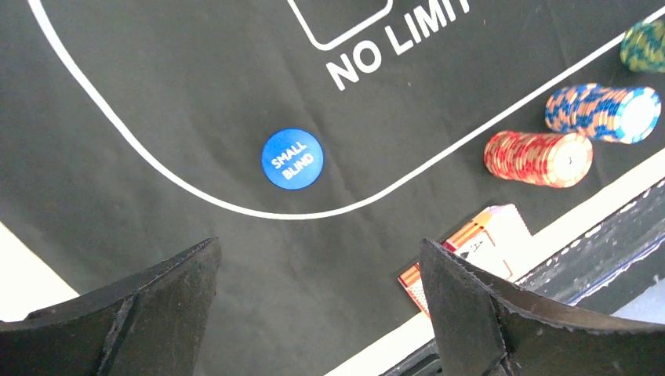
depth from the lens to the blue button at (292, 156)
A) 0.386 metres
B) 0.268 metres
B
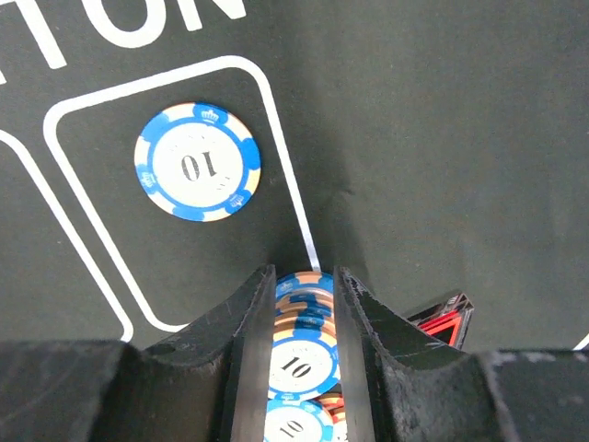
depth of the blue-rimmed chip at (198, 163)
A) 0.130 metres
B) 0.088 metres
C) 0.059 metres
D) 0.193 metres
A
